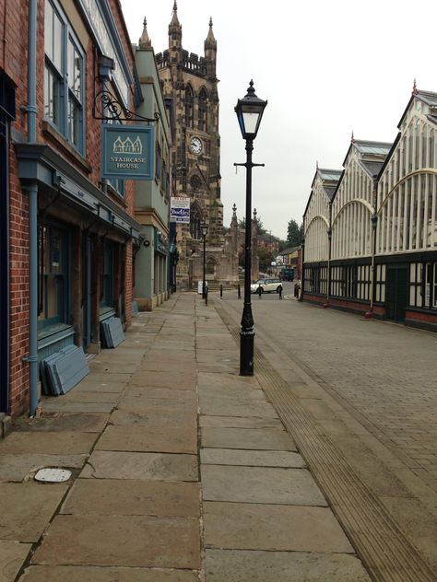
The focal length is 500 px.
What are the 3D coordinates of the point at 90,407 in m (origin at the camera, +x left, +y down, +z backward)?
(1.64, 1.50, -6.48)

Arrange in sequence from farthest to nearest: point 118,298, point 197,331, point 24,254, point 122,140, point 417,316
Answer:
1. point 417,316
2. point 197,331
3. point 118,298
4. point 122,140
5. point 24,254

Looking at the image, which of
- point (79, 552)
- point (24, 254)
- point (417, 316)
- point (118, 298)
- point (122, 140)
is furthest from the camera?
point (417, 316)

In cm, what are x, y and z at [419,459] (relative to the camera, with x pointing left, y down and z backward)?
(-212, 178, -530)

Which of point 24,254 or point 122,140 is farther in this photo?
point 122,140

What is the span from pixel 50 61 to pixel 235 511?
20.7 ft

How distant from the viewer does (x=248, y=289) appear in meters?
9.66

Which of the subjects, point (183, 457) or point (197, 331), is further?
point (197, 331)

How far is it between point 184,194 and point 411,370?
64.6m

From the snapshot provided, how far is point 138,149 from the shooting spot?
936 centimetres

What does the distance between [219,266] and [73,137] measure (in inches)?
2306

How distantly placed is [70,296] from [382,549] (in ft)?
21.3

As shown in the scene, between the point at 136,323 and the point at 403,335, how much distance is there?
877 centimetres

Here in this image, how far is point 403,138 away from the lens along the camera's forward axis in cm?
1962

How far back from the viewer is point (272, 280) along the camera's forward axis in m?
52.6

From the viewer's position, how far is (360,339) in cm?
1548

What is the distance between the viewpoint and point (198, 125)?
74.5m

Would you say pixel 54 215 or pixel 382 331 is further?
pixel 382 331

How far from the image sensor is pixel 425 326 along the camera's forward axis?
17.8 m

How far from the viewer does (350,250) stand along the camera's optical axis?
85.8 ft

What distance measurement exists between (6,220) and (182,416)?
308 centimetres

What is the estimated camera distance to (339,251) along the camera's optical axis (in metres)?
27.9

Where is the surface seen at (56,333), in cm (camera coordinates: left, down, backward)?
(246, 65, -767)
